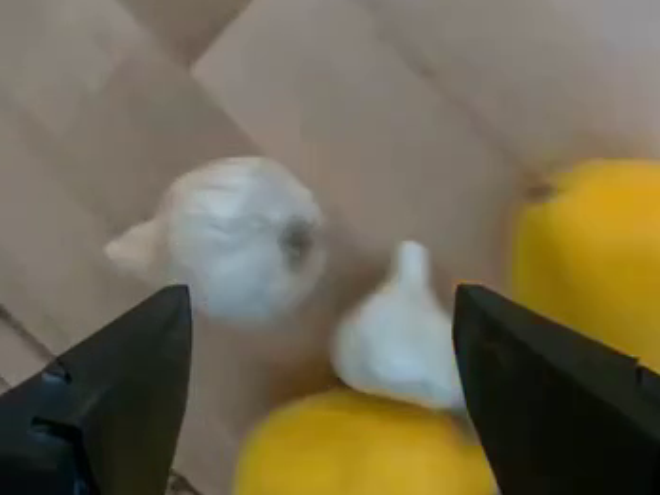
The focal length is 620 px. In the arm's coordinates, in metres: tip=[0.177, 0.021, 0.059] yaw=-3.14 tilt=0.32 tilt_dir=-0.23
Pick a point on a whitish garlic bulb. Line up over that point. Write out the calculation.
Whitish garlic bulb: at (228, 241)
Going straight down, the gripper lands at: (377, 219)
Error right in the image ~ -0.028 m
Error up in the image ~ 0.002 m
Image right, in the arm's axes = (cos(yaw), sin(yaw)) = (cos(-3.14), sin(-3.14)) = (-1.000, -0.002)
Image up, in the arm's axes = (-sin(yaw), cos(yaw)) = (0.002, -1.000)
Move = error right * image right + error up * image up = -0.028 * (-1.000, -0.002) + 0.002 * (0.002, -1.000) = (0.028, -0.002) m
Goal = tip + move = (0.177, 0.021) + (0.028, -0.002) = (0.205, 0.019) m
Length of the move = sqrt(0.028**2 + (-0.002)**2) = 0.028 m
Lined up already (within 0.02 m)? 0.028 >= 0.02, so no
